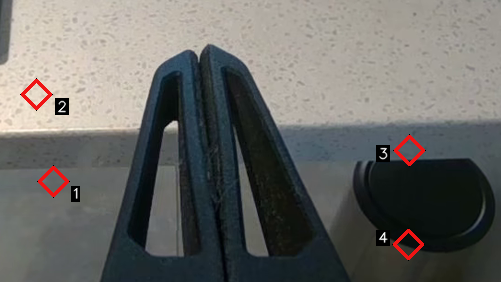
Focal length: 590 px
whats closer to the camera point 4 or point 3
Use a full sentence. Depth-wise, of point 4 and point 3, the nearer is point 3.
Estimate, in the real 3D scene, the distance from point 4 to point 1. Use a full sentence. Going straight from point 4 to point 1 covers 26.8 in.
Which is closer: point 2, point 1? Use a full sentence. When point 2 and point 1 are compared by distance to the camera, the closer is point 2.
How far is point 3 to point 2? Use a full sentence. The real-world distance between point 3 and point 2 is approximately 8.3 in.
